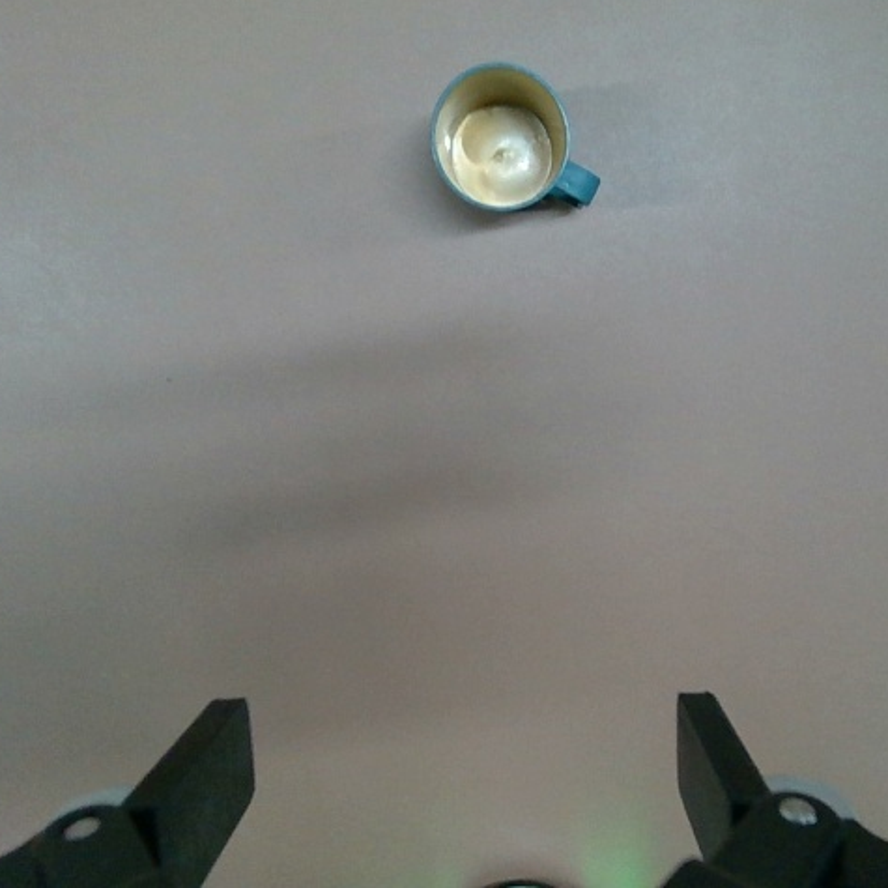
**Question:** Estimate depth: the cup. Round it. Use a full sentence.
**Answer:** Along the camera's viewing axis, the cup is 0.51 m out.

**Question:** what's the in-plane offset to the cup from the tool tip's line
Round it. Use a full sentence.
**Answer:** For a straight-on approach to the cup, shift the end effector 0.00 m right and 0.24 m up.

